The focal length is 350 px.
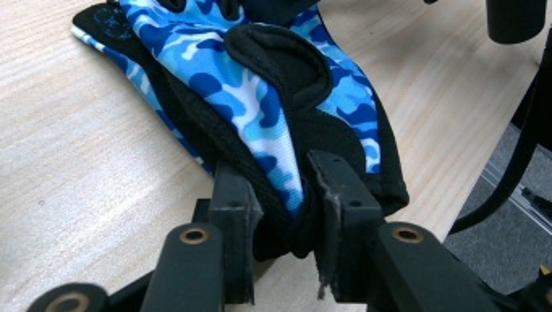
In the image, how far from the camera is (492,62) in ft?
0.702

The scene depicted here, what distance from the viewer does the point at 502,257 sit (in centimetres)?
104.2

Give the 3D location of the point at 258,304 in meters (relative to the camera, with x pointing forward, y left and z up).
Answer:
(0.100, 0.005, -0.043)

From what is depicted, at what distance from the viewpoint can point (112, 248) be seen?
9.3 centimetres

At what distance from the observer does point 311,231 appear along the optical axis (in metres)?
0.083

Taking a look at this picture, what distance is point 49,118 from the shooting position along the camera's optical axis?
104mm

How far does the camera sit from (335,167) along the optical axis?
0.288 ft

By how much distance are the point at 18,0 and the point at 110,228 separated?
9.4 cm

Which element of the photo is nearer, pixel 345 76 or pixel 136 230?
pixel 136 230

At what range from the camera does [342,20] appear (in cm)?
18.4

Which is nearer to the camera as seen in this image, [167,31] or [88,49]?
[167,31]

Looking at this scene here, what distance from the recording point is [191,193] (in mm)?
109

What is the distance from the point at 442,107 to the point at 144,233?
0.149m

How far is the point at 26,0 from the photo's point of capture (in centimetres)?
12.2

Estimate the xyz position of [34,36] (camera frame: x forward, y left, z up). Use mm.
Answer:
(116, 84, 42)

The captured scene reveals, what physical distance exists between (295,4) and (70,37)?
3.35 inches

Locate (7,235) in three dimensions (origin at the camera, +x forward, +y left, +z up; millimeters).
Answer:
(85, 69, -21)

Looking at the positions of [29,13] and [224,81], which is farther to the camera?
[29,13]

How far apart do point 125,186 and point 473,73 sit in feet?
0.626

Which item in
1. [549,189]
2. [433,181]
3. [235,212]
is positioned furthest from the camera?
[549,189]

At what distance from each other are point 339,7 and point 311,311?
15.2 cm

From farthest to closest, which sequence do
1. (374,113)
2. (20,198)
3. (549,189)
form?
1. (549,189)
2. (374,113)
3. (20,198)

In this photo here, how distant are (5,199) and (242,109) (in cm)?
6.9
